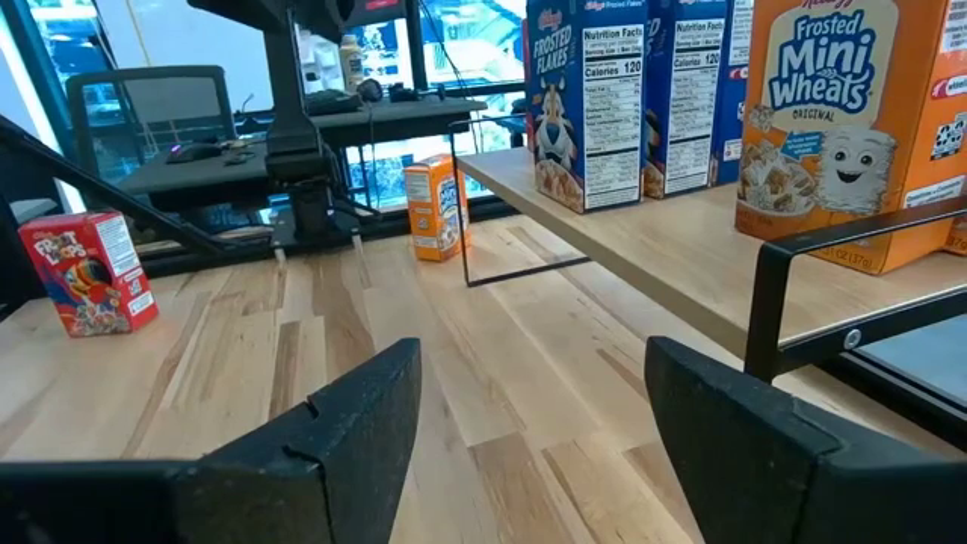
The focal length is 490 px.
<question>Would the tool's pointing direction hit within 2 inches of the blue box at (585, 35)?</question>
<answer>no</answer>
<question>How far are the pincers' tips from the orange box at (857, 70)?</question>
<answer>My estimate: 171 millimetres.</answer>
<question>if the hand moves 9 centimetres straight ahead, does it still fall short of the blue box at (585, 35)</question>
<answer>yes</answer>
